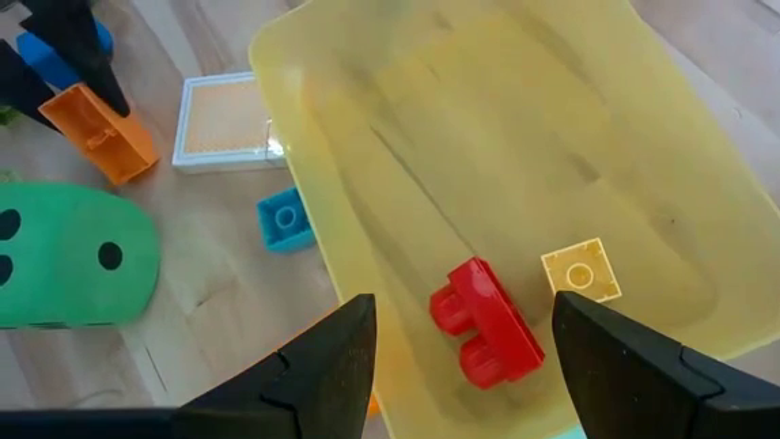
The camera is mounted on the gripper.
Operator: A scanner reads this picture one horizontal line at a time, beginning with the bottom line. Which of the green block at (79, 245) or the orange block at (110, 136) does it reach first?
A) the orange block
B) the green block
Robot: B) the green block
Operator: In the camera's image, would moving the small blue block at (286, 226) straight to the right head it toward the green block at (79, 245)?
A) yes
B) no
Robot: B) no
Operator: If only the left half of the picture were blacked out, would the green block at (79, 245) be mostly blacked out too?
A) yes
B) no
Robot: A) yes
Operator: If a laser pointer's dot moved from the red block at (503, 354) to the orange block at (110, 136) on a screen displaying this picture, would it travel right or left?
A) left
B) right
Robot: A) left
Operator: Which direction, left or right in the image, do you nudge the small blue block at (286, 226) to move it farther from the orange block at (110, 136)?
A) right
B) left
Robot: A) right
